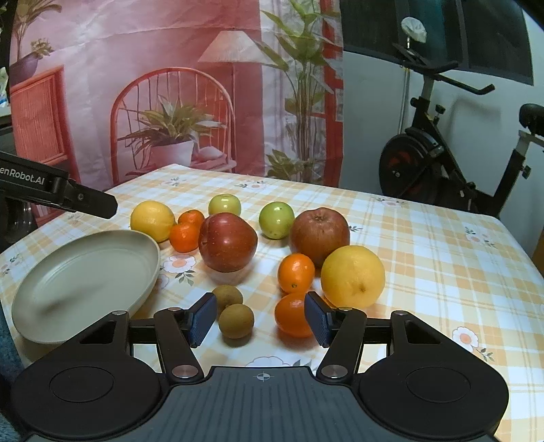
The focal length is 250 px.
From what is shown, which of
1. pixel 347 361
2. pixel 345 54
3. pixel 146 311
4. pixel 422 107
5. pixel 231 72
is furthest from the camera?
pixel 345 54

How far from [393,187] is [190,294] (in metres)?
1.400

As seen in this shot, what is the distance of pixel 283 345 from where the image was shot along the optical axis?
185 mm

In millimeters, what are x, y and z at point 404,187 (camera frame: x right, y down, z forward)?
(789, -275, 1214)

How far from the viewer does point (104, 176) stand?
0.675 m

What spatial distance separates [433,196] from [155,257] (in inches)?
50.04

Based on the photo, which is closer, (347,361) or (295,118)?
(347,361)

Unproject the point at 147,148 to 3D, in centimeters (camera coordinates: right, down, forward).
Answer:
(-35.4, -28.1, 70.2)

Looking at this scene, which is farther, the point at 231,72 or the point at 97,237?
the point at 231,72

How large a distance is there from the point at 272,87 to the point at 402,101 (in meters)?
1.075

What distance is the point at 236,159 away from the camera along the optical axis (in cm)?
86.5

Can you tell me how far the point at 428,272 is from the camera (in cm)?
24.3

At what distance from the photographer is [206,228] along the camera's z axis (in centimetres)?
25.6

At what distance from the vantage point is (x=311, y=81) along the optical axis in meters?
0.832

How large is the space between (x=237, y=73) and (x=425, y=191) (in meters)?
1.038

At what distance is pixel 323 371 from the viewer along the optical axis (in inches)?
2.26

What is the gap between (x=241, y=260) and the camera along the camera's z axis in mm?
249

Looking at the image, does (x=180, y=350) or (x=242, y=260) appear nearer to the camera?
(x=180, y=350)

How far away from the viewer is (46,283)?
232 mm

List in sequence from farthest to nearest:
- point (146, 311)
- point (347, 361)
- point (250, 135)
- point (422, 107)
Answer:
point (422, 107), point (250, 135), point (146, 311), point (347, 361)

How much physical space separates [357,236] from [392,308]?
134 mm

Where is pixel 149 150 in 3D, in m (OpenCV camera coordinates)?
(-0.346, -0.275, 0.708)

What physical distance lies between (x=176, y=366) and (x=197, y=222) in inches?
11.10
